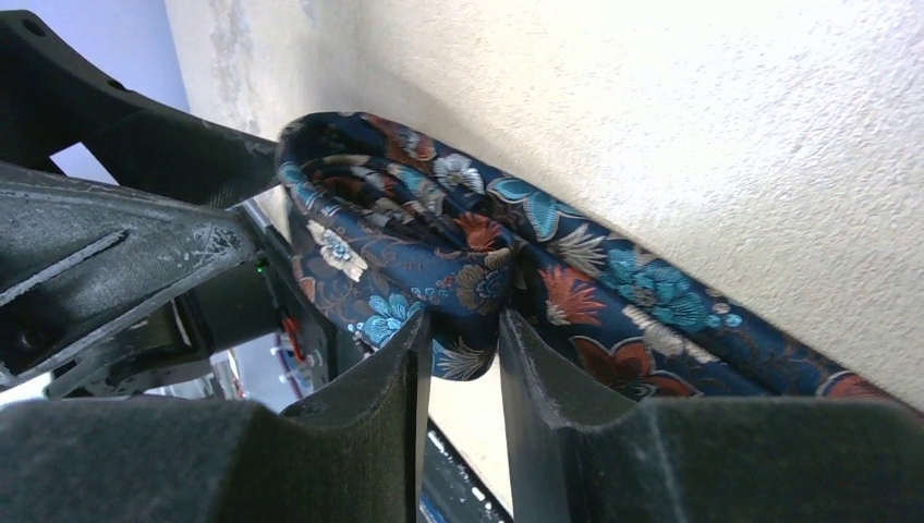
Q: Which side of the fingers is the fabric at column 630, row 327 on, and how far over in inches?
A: right: 1.6
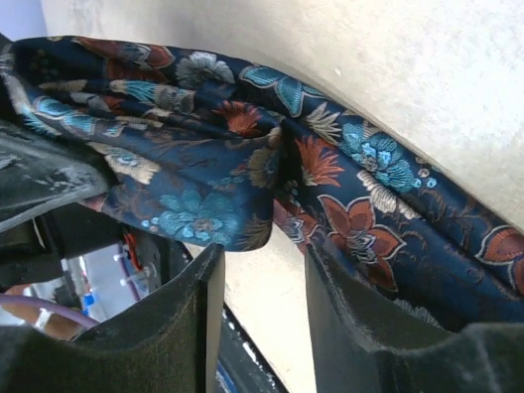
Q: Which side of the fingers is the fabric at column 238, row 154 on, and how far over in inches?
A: left: 0.3
